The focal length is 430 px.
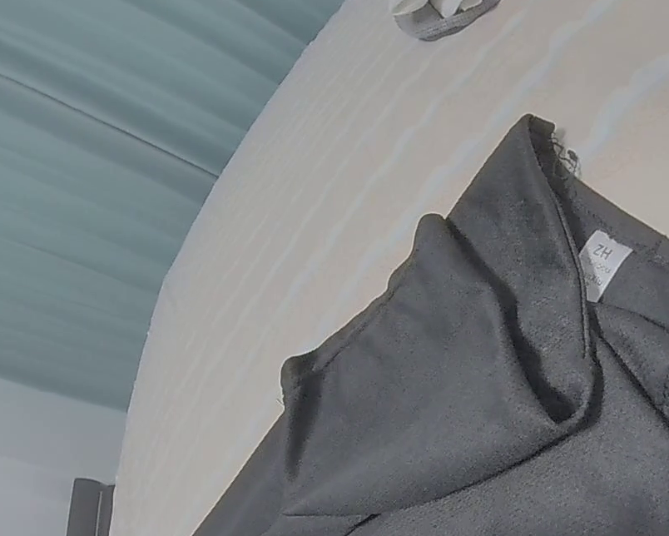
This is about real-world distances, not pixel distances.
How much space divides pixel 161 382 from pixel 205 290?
235 millimetres

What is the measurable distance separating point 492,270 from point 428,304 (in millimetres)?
32

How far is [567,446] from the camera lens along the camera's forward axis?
0.101 metres

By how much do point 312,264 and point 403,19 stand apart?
23.5 cm

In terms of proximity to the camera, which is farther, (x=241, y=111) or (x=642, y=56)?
(x=241, y=111)

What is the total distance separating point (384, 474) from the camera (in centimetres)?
15.8

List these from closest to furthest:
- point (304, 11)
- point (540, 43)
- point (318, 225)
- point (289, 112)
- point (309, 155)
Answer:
point (540, 43) < point (318, 225) < point (309, 155) < point (289, 112) < point (304, 11)

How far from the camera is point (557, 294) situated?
133 mm

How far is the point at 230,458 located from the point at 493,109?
0.327 m

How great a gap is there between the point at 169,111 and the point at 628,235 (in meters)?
1.778

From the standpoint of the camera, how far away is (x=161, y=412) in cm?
73.3

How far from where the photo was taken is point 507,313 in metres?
0.146

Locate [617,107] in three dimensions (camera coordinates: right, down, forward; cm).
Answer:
(11.2, -7.6, 15.9)

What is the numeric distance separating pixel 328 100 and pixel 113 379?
92.58 inches

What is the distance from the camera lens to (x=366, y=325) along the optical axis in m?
0.222

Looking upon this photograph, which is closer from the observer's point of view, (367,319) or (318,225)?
(367,319)

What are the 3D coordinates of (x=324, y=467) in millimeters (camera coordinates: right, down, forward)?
(-9, 96, 203)

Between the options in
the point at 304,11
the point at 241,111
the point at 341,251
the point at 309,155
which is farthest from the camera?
the point at 241,111

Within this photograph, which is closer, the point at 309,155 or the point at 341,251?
the point at 341,251

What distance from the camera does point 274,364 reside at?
0.341 metres

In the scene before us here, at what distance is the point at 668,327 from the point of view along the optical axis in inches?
3.89

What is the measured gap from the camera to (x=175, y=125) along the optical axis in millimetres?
1688

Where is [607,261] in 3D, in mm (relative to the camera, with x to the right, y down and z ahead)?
(91, -6, 129)
